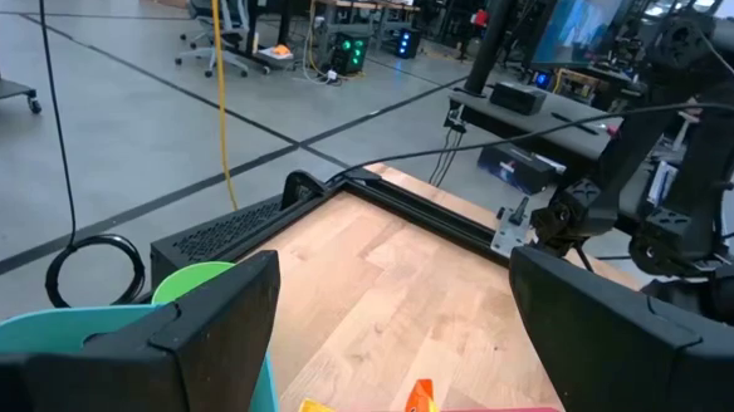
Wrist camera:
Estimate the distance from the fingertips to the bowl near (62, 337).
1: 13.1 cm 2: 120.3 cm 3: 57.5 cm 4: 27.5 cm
4: 27.5 cm
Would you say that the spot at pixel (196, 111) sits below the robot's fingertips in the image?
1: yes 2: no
2: no
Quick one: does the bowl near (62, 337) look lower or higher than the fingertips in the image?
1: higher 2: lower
2: lower
